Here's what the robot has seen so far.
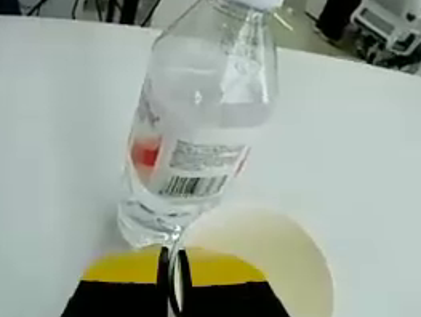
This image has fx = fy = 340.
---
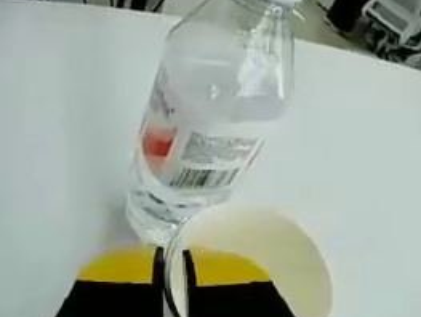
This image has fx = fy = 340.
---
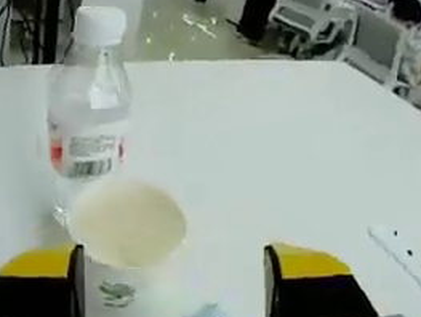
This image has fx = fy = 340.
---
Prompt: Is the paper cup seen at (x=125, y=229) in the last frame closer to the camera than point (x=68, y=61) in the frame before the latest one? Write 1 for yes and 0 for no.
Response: 1

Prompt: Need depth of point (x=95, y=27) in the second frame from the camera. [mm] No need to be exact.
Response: 354

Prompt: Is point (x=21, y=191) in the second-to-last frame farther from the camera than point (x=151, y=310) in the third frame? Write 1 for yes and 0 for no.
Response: 0

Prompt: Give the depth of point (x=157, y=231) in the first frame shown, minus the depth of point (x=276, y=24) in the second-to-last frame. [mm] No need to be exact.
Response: 69

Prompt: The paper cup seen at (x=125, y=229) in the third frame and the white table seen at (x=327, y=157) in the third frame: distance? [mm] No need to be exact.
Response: 361

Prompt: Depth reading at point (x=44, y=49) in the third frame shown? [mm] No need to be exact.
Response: 727

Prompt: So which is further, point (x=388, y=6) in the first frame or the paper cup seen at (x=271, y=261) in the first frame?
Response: point (x=388, y=6) in the first frame

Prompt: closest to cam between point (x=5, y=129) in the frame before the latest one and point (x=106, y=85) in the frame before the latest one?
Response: point (x=5, y=129) in the frame before the latest one

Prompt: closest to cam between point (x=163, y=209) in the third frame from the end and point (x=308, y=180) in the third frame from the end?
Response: point (x=163, y=209) in the third frame from the end

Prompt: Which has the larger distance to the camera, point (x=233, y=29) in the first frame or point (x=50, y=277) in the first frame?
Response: point (x=50, y=277) in the first frame

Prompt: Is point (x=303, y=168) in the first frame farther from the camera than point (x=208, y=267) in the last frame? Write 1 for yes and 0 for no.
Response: 1

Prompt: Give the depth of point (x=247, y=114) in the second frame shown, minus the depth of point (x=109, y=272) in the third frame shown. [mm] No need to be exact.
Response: -40

